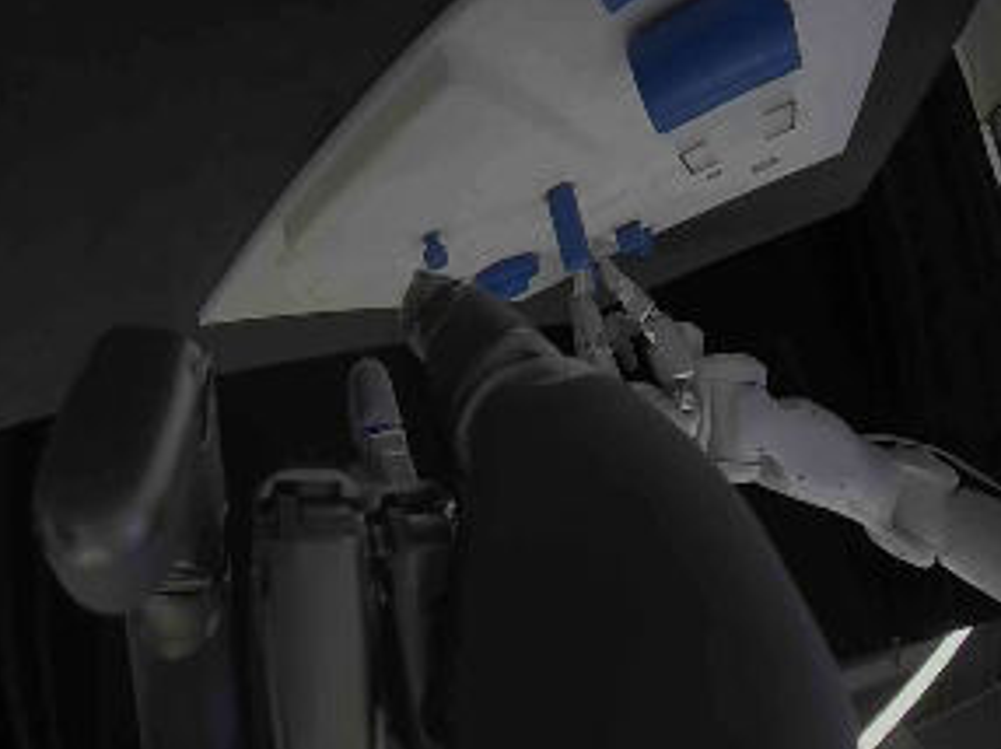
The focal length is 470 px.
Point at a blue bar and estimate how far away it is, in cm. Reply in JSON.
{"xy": [729, 40], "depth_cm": 12.4}
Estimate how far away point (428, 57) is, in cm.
13.1
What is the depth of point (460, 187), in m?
0.202
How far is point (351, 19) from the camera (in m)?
0.111
